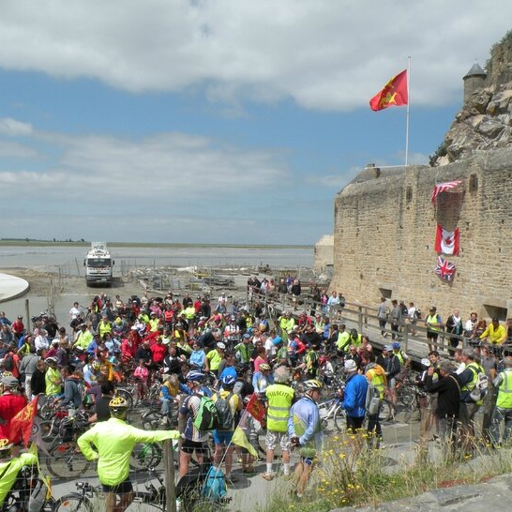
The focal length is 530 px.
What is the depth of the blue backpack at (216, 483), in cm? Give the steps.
Endpoints: (214, 465), (214, 501)
Actual size ≈ 34.3 cm
Size in pixels = 501 - 465 = 36 px
Depth = focal length · actual size / size in pixels = 530 · 34.3 / 36 = 505.0 cm
